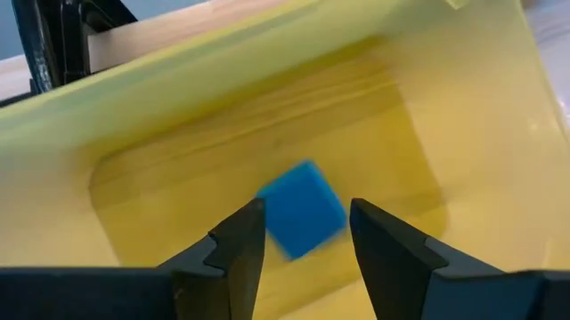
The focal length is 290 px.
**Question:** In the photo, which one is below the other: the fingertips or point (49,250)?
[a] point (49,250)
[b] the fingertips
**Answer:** [a]

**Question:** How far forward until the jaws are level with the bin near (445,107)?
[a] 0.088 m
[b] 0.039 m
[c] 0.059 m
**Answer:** [c]

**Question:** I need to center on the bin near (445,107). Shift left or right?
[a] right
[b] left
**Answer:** [a]

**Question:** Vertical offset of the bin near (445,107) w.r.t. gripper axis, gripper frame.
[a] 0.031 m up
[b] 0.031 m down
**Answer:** [a]

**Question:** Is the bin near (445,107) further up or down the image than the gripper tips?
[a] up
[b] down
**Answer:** [a]

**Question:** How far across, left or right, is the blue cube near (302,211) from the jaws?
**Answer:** 0.004 m left

